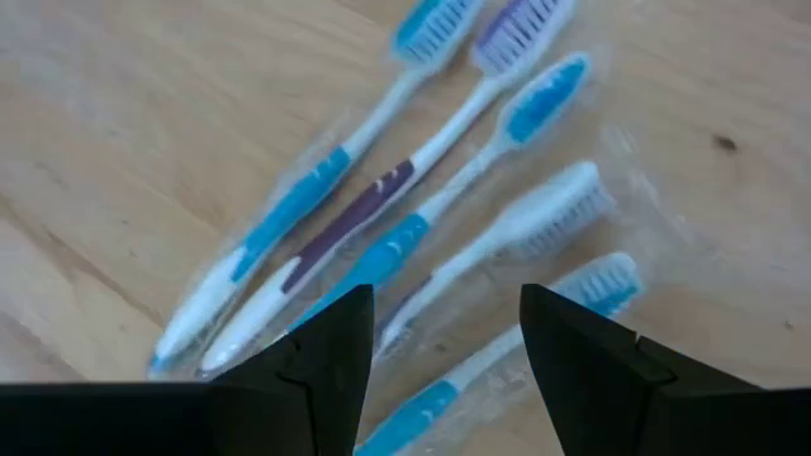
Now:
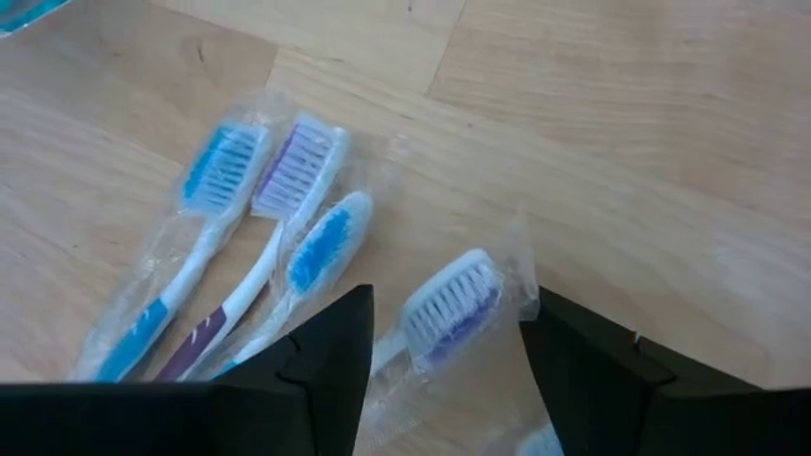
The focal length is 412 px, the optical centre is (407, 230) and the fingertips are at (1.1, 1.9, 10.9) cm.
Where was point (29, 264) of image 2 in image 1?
[202, 111]
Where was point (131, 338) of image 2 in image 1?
[316, 180]
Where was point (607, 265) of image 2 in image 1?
out of view
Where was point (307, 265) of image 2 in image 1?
[526, 115]
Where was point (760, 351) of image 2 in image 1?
out of view
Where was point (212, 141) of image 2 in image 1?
out of view
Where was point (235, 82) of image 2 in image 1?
out of view
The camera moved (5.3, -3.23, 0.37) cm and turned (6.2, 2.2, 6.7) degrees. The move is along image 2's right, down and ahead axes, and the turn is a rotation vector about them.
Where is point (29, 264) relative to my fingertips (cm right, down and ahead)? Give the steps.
Same point in image 1: (202, 111)
Lens distortion: small
With the camera's turn undone = (202, 111) rotated by (-6.2, -2.2, -6.7) degrees = (177, 181)
Disparity in x = 177 − 29 = 148 px
Pixels from centre = 177 − 407 = -230 px
Depth = (focal length × move right − pixels from centre × move ahead) ÷ disparity = (412 × 5.3 − (-230) × 0.37) ÷ 148 = (2183.6 − (-85.1)) ÷ 148 = 2268.7 ÷ 148 = 15.3 cm
Right of the camera ≈ -14.2 cm
Down from the camera ≈ 1.3 cm
From the fingertips = (right, down, depth) − fingertips = (-14.2, 1.3, 15.3) − (1.1, 1.9, 10.9) = (-15.3, -0.6, 4.4) cm
Between the fingers? no
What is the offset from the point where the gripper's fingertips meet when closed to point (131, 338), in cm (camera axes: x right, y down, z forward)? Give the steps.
Same point in image 1: (316, 180)
Lens distortion: small
With the camera's turn undone = (316, 180) rotated by (-6.2, -2.2, -6.7) degrees = (297, 236)
Disparity in x = 297 − 131 = 166 px
Pixels from centre = 297 − 407 = -110 px
Depth = (focal length × move right − pixels from centre × move ahead) ÷ disparity = (412 × 5.3 − (-110) × 0.37) ÷ 166 = (2183.6 − (-40.7)) ÷ 166 = 2224.3 ÷ 166 = 13.4 cm
Right of the camera ≈ -9.1 cm
Down from the camera ≈ 3.6 cm
From the fingertips = (right, down, depth) − fingertips = (-9.1, 3.6, 13.4) − (1.1, 1.9, 10.9) = (-10.2, 1.7, 2.5) cm
Between the fingers? no
